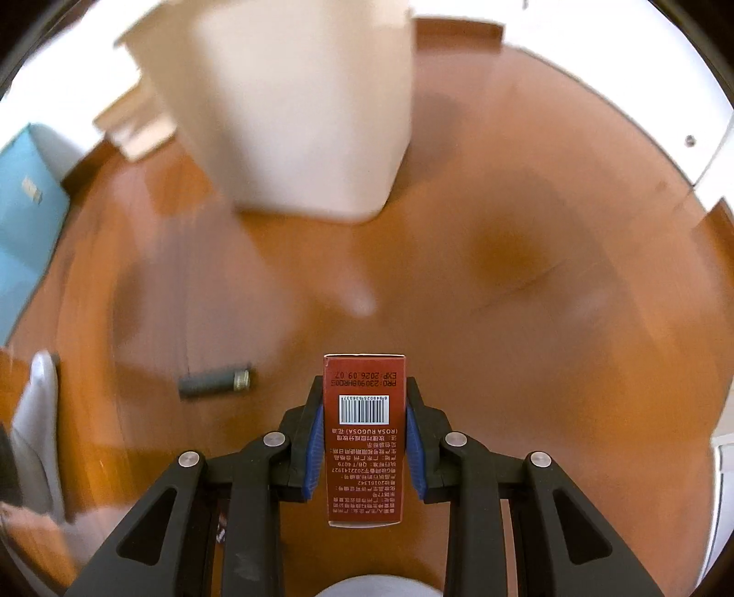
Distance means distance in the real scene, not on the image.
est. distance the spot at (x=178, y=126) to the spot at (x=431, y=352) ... 288 millimetres.
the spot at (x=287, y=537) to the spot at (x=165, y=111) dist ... 361 millimetres.
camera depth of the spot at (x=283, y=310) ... 238 millimetres.
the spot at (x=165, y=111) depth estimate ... 145 millimetres.
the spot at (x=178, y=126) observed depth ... 162 millimetres.
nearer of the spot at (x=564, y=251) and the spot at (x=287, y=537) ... The spot at (x=287, y=537).
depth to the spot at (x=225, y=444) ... 199 millimetres.
